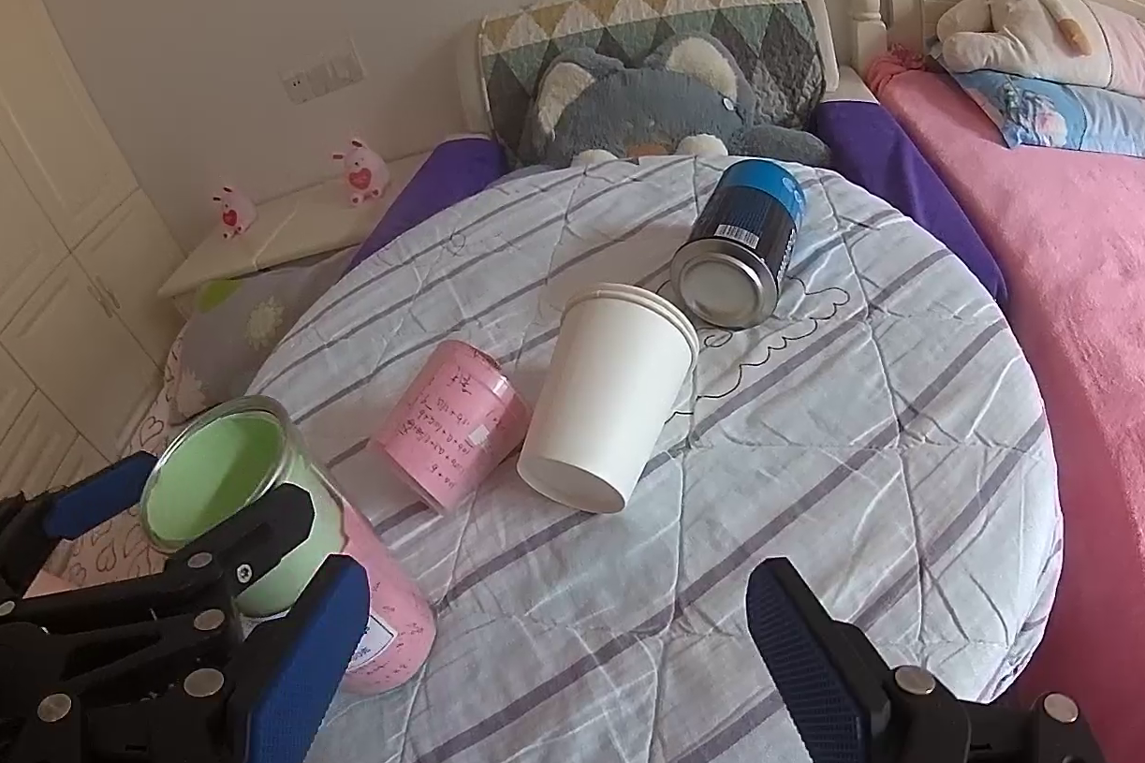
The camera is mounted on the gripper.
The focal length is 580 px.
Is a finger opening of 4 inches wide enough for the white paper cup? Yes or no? Yes
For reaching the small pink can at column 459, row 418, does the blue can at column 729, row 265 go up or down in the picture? Down
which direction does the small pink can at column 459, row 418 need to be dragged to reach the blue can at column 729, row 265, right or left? Right
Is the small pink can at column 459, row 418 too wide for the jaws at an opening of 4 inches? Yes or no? No
